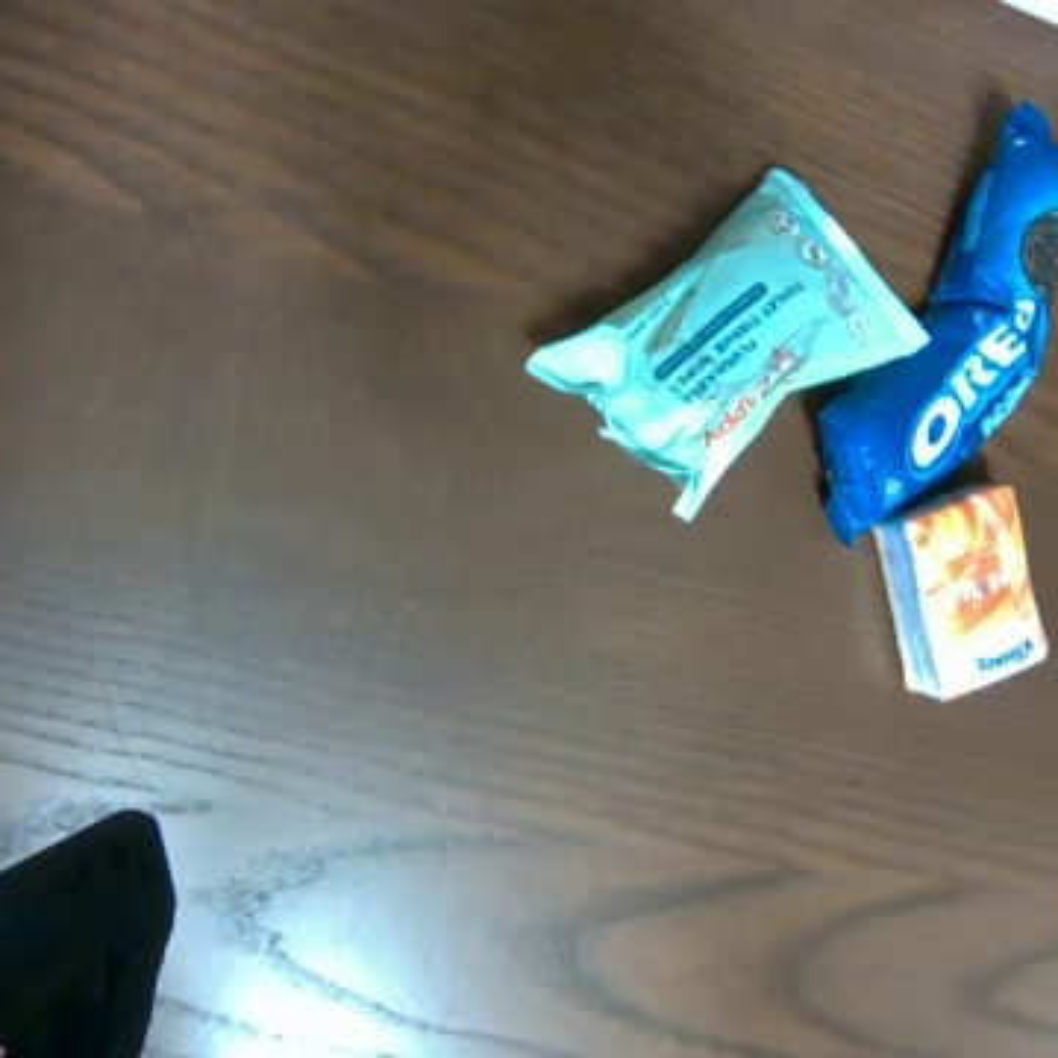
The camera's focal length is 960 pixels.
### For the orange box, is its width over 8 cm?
No

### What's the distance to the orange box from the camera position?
Around 36.1 cm

